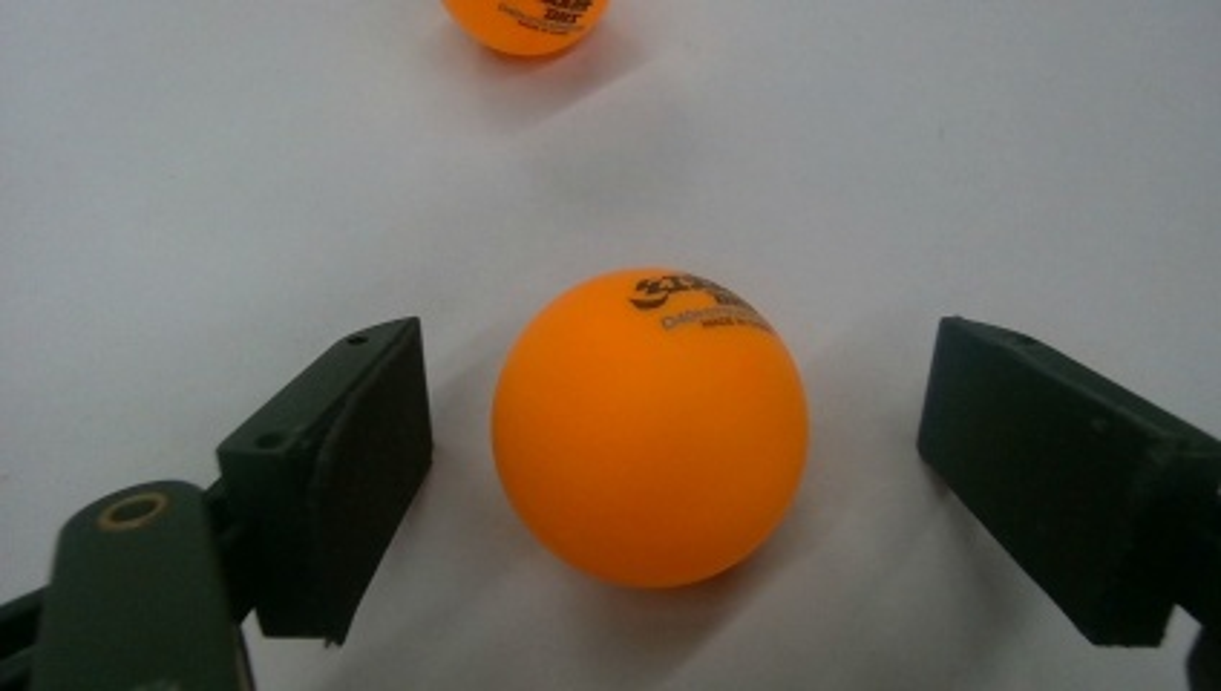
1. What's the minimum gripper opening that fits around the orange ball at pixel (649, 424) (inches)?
Around 1.5 in, I'd say.
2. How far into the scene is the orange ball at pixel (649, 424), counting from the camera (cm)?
Somewhere near 6.6 cm.
